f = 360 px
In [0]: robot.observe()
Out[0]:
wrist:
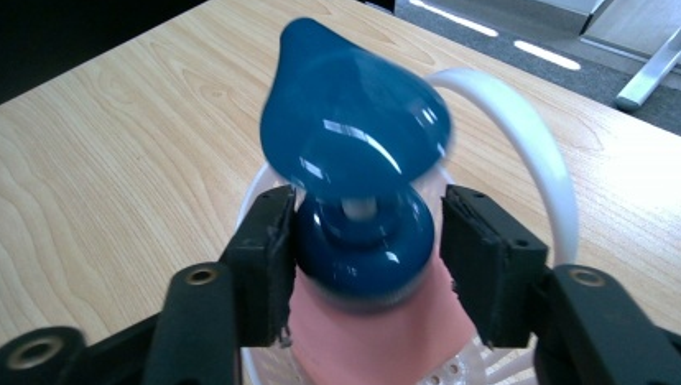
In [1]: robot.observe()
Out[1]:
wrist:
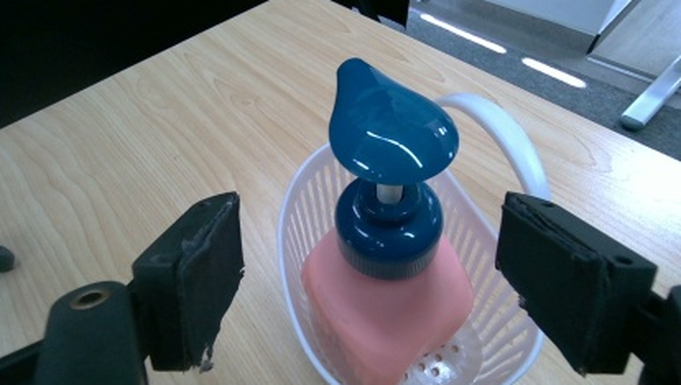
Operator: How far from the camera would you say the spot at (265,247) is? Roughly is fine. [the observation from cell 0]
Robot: Close to 72 millimetres.
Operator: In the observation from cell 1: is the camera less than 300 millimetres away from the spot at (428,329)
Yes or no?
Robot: Yes
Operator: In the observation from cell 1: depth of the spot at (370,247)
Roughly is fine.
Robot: The camera is 116 millimetres from the spot at (370,247).
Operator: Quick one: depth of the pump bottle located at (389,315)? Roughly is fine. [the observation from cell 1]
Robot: Maybe 135 millimetres.
